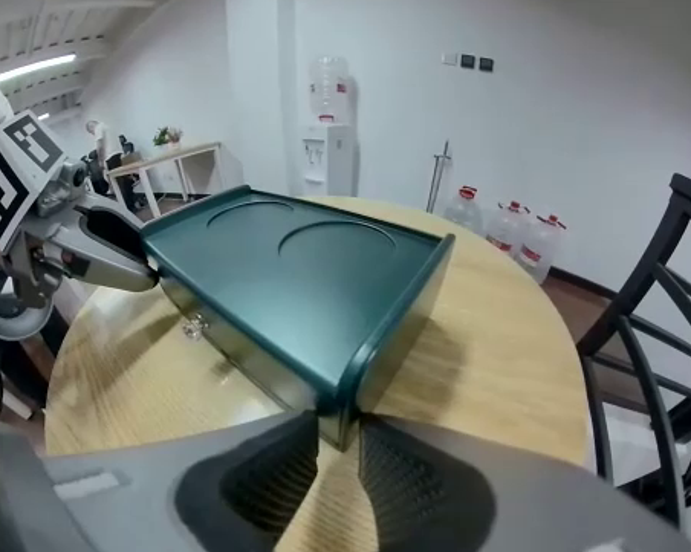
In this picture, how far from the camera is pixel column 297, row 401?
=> ~11.8 cm
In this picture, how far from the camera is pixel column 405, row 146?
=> ~156.4 cm
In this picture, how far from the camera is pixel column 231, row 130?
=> ~200.1 cm
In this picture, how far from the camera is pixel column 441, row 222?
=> ~42.7 cm
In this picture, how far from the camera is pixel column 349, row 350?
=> ~10.6 cm
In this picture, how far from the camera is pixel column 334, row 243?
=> ~16.0 cm
